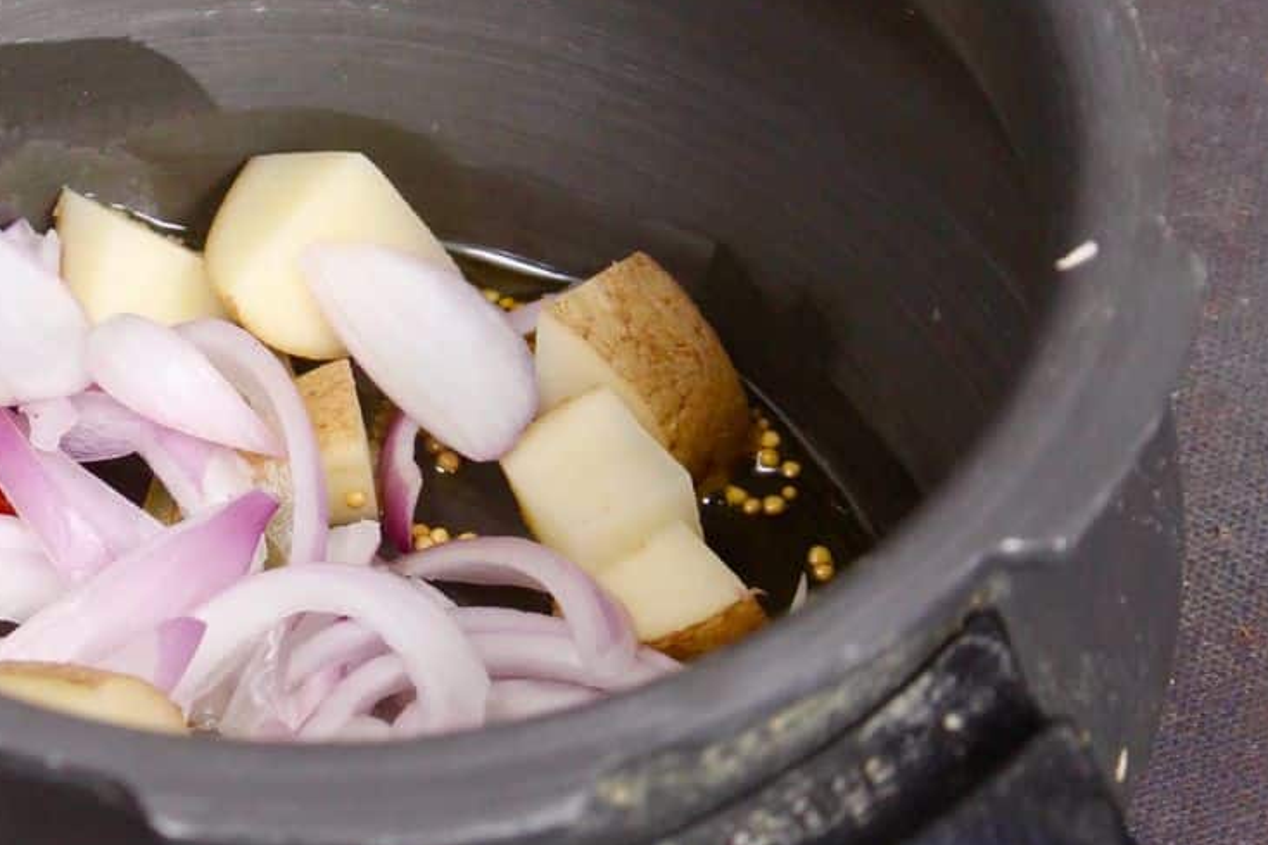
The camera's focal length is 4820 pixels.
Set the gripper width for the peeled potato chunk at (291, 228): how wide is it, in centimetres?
approx. 2.6 cm
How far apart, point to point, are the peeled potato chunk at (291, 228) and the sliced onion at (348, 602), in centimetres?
approx. 8.5 cm
